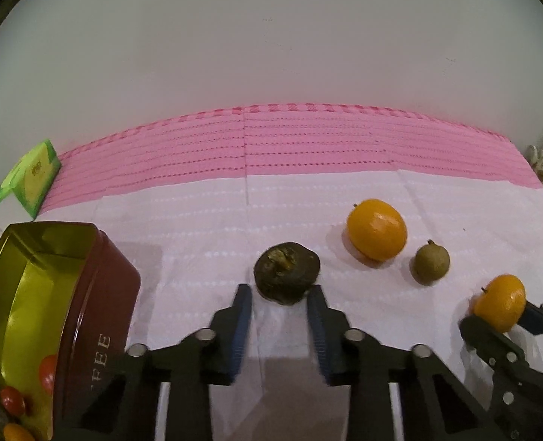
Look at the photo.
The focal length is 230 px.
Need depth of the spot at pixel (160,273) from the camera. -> 5.4 in
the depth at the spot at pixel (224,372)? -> 2.4 in
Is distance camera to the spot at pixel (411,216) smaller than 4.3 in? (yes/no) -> no
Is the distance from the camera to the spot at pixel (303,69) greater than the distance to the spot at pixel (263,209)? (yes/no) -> yes
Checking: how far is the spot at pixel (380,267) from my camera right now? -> 5.3 in
